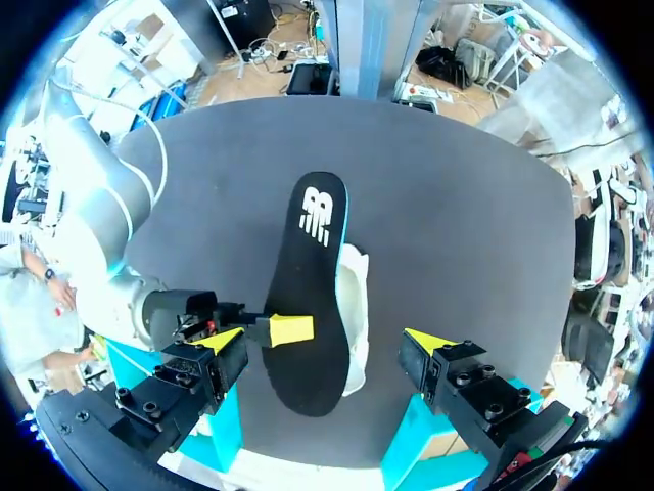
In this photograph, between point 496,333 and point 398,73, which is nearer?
point 496,333

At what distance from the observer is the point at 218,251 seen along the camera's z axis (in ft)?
1.366

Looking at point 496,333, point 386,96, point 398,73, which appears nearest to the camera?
point 496,333

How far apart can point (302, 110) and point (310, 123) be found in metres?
0.041

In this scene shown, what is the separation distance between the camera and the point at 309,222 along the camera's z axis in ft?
0.683

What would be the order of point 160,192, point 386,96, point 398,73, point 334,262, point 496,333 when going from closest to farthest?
1. point 334,262
2. point 496,333
3. point 160,192
4. point 398,73
5. point 386,96

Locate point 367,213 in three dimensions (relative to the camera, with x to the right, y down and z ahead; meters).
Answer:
(0.079, -0.070, 0.395)

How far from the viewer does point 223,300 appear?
1.360ft

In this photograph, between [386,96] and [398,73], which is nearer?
[398,73]

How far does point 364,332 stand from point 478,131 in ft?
1.746

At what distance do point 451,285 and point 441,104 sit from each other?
1409 mm

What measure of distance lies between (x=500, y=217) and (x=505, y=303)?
20.2cm

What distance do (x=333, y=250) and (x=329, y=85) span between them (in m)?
1.003

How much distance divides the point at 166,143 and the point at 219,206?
30.7cm

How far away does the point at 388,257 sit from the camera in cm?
39.1

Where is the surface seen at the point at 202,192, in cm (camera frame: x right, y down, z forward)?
(-27.6, -13.1, 42.1)

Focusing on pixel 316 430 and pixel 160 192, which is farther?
pixel 160 192

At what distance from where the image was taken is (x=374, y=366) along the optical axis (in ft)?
1.280

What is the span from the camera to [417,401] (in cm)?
35.3

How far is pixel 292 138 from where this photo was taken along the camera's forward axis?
1.334 ft

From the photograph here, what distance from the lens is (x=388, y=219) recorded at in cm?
39.2

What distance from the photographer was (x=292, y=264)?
0.689ft

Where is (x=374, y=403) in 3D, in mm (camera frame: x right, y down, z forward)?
(111, 342, 388)
